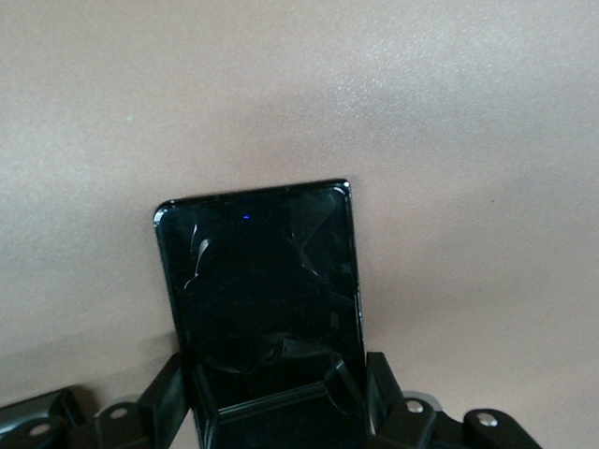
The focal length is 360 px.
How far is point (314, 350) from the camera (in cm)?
13.9
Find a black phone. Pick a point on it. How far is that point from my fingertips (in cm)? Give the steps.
Where the fingertips would meet: at (279, 365), depth ≈ 16.4 cm
Black phone: at (260, 268), depth ≈ 13.0 cm
Forward = object depth − fingertip depth = 13.0 − 16.4 = -3.4 cm
Right of the fingertips ≈ -0.5 cm
Down from the fingertips ≈ -4.8 cm
Distance = √(forward² + right² + down²) = √((-3.4)² + (-0.5)² + (-4.8)²) = 5.9 cm
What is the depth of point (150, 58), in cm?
12.3
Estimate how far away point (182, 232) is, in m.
0.12
